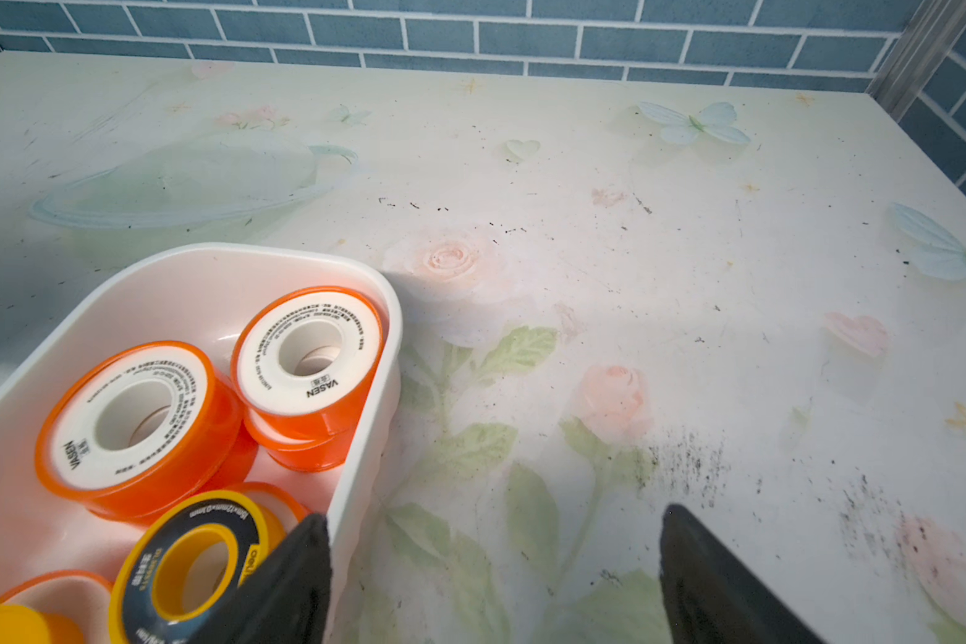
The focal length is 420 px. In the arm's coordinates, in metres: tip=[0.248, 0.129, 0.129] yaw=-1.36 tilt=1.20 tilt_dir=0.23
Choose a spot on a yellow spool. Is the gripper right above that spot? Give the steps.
Yellow spool: at (10, 622)
Going straight down, the gripper lands at: (496, 607)
Error right in the picture: about -0.180 m
Error up in the picture: about -0.011 m
Picture right, in the arm's axes = (cos(yaw), sin(yaw)) = (cos(-1.36), sin(-1.36)) = (0.209, -0.978)
Picture up, in the arm's axes = (-sin(yaw), cos(yaw)) = (0.978, 0.209)
Move = error right * picture right + error up * picture up = -0.180 * (0.209, -0.978) + (-0.011) * (0.978, 0.209) = (-0.048, 0.174) m
Goal = tip + move = (0.248, 0.129) + (-0.048, 0.174) = (0.200, 0.303) m
Length of the move = sqrt((-0.048)^2 + 0.174^2) = 0.180 m
Lined up (within 0.02 m)? 0.180 >= 0.02, so no
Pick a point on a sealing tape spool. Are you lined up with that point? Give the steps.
Sealing tape spool: at (159, 392)
Going straight down, the gripper lands at: (496, 607)
Error right in the picture: about -0.162 m
Error up in the picture: about 0.073 m
Picture right, in the arm's axes = (cos(yaw), sin(yaw)) = (cos(-1.36), sin(-1.36)) = (0.209, -0.978)
Picture up, in the arm's axes = (-sin(yaw), cos(yaw)) = (0.978, 0.209)
Move = error right * picture right + error up * picture up = -0.162 * (0.209, -0.978) + 0.073 * (0.978, 0.209) = (0.038, 0.174) m
Goal = tip + move = (0.248, 0.129) + (0.038, 0.174) = (0.286, 0.303) m
Length of the move = sqrt(0.038^2 + 0.174^2) = 0.178 m
Lined up (within 0.02 m)? 0.178 >= 0.02, so no
